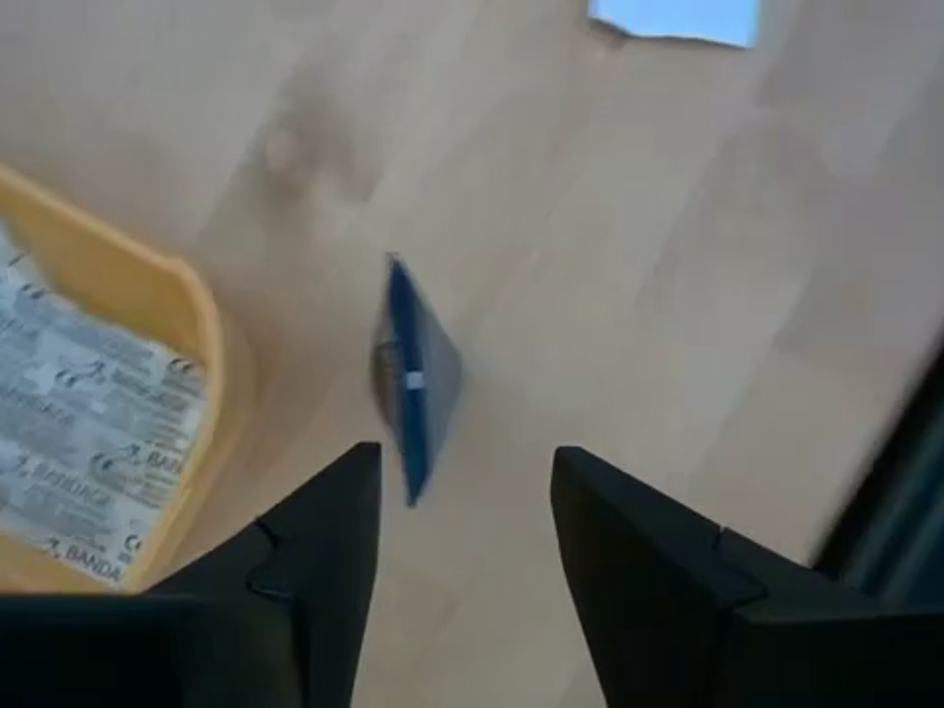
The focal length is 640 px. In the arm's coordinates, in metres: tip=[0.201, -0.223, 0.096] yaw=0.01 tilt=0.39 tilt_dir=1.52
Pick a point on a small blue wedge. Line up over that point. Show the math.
Small blue wedge: at (415, 378)
Where the gripper would land: (431, 429)
Offset right in the picture: about -0.008 m
Offset up in the picture: about 0.016 m
Picture right, in the arm's axes = (cos(yaw), sin(yaw)) = (cos(0.01), sin(0.01)) = (1.000, 0.010)
Picture up, in the arm's axes = (-sin(yaw), cos(yaw)) = (-0.010, 1.000)
Move = offset right * picture right + offset up * picture up = -0.008 * (1.000, 0.010) + 0.016 * (-0.010, 1.000) = (-0.008, 0.016) m
Goal = tip + move = (0.201, -0.223) + (-0.008, 0.016) = (0.193, -0.207) m
Distance to move = sqrt((-0.008)^2 + 0.016^2) = 0.018 m
Lined up before moving (within 0.02 m)? 0.018 < 0.02, so yes
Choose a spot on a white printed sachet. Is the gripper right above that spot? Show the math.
White printed sachet: at (6, 423)
Where the gripper would land: (431, 429)
Offset right in the picture: about -0.146 m
Offset up in the picture: about 0.003 m
Picture right, in the arm's axes = (cos(yaw), sin(yaw)) = (cos(0.01), sin(0.01)) = (1.000, 0.010)
Picture up, in the arm's axes = (-sin(yaw), cos(yaw)) = (-0.010, 1.000)
Move = offset right * picture right + offset up * picture up = -0.146 * (1.000, 0.010) + 0.003 * (-0.010, 1.000) = (-0.146, 0.002) m
Goal = tip + move = (0.201, -0.223) + (-0.146, 0.002) = (0.055, -0.221) m
Distance to move = sqrt((-0.146)^2 + 0.002^2) = 0.146 m
Lined up (within 0.02 m)? 0.146 >= 0.02, so no
